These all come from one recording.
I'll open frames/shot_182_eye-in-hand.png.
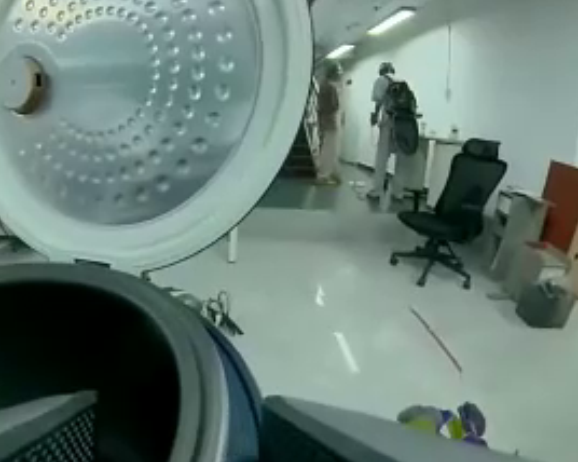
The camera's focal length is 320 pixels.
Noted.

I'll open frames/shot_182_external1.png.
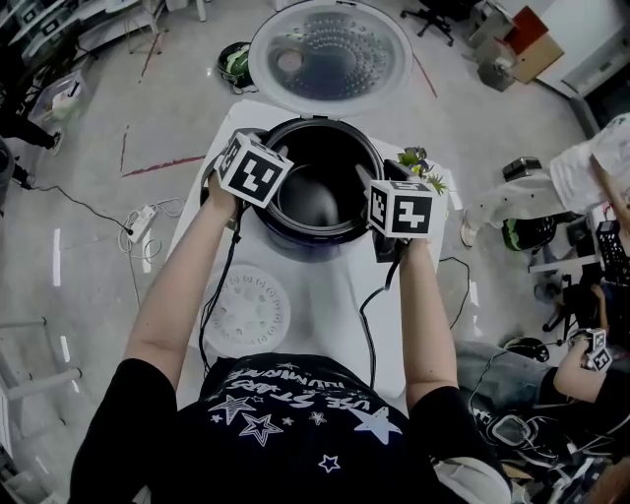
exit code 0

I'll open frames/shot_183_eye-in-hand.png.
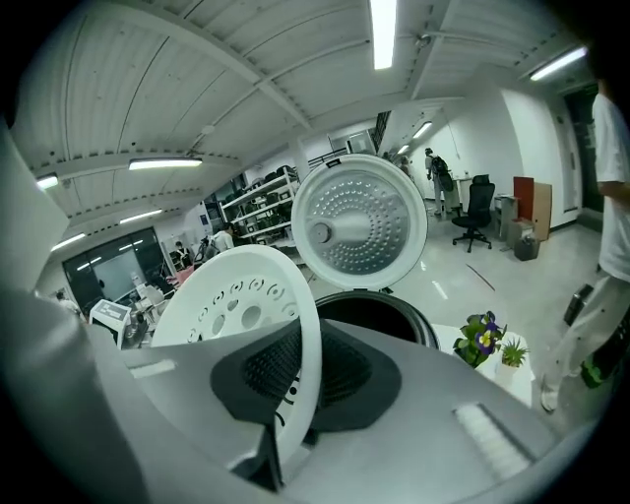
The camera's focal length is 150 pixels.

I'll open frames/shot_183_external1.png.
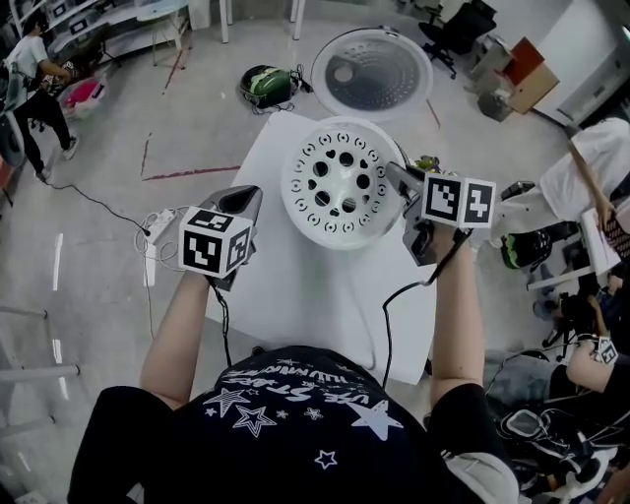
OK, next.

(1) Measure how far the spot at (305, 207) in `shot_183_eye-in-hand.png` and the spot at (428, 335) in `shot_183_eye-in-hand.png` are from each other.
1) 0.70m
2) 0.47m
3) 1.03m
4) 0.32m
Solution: 4) 0.32m
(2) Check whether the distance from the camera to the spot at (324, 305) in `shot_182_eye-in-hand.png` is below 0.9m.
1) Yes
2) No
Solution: 2) No
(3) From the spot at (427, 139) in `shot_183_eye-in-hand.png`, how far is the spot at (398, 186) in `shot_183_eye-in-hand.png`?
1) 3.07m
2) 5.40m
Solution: 2) 5.40m
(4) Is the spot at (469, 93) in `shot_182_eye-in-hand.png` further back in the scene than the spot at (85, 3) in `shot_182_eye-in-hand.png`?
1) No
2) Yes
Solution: 2) Yes
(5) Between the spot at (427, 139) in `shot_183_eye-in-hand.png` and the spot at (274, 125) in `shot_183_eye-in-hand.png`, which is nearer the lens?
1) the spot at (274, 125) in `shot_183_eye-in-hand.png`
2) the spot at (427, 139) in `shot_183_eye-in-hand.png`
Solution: 1) the spot at (274, 125) in `shot_183_eye-in-hand.png`
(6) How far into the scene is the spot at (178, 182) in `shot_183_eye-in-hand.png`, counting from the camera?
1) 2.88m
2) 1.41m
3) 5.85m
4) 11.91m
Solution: 1) 2.88m
